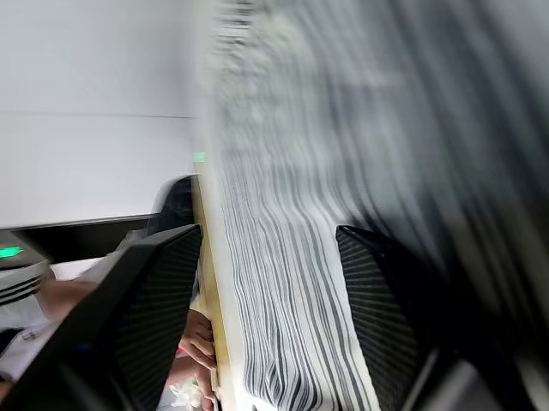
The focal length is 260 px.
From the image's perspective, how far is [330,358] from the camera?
0.12 metres

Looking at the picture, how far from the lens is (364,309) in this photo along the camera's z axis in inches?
3.13

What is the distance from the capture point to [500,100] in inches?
2.27

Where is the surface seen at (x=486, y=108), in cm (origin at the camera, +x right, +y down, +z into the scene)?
(4.9, -2.6, 6.0)

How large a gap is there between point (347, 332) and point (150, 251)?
3.31 inches

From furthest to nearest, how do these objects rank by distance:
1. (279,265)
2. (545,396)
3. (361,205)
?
(279,265)
(361,205)
(545,396)

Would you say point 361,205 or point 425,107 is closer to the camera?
point 425,107

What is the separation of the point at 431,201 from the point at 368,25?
62 millimetres

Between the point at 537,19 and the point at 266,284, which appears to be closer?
the point at 537,19

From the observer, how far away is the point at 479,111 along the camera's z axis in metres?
0.06

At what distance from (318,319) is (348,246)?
0.06 m

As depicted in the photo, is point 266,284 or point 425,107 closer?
point 425,107

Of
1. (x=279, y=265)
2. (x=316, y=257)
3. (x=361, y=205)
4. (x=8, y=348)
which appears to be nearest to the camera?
(x=361, y=205)

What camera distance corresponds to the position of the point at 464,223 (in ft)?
0.22

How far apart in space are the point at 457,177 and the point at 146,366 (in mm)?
92

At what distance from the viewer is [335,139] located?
104 mm

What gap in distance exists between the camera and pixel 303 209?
0.423 feet

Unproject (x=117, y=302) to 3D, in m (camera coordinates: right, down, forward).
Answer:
(-0.034, 0.018, 0.056)

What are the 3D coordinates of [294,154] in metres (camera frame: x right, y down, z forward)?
(0.010, -0.033, 0.131)

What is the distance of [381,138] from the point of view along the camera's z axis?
0.09m

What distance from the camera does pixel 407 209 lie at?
0.08 meters

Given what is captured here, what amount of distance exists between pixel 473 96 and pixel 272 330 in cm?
17.2
